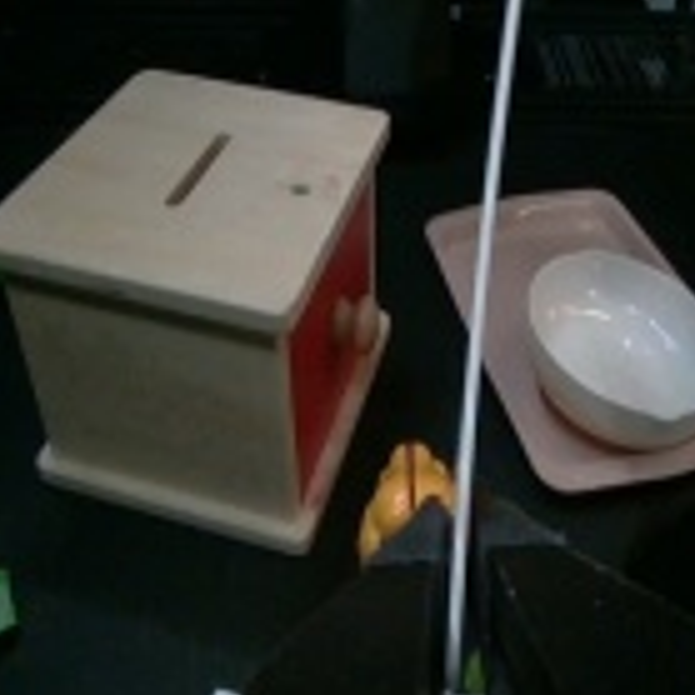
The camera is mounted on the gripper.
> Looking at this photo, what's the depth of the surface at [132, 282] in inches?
13 inches
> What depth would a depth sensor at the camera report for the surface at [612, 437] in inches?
15 inches
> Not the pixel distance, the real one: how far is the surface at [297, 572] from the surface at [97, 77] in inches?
18 inches
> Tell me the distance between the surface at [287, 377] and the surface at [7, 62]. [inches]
19 inches
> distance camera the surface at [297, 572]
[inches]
14 inches
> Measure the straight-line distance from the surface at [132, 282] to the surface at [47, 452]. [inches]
5 inches
